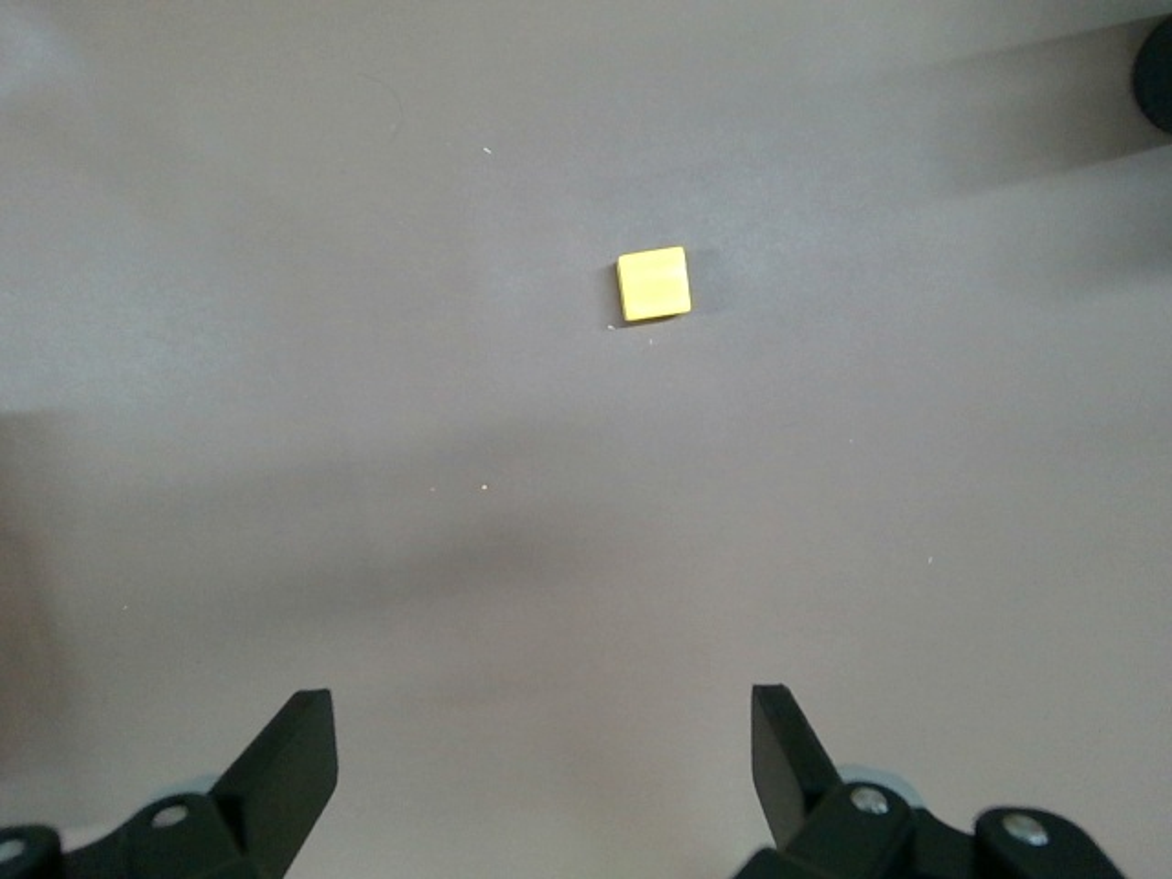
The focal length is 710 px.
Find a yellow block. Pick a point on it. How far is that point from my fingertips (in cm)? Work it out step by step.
Where the fingertips would meet: at (543, 700), depth ≈ 16.4 cm
Yellow block: at (652, 275), depth ≈ 53.8 cm
Forward = object depth - fingertip depth = 53.8 - 16.4 = 37.4 cm
Right of the fingertips ≈ 5.8 cm
Down from the fingertips ≈ -18.6 cm
Straight-line distance = √(forward² + right² + down²) = √(37.4² + 5.8² + (-18.6)²) = 42.2 cm
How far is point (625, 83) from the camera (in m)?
0.560
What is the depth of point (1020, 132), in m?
0.561
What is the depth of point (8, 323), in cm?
59.4
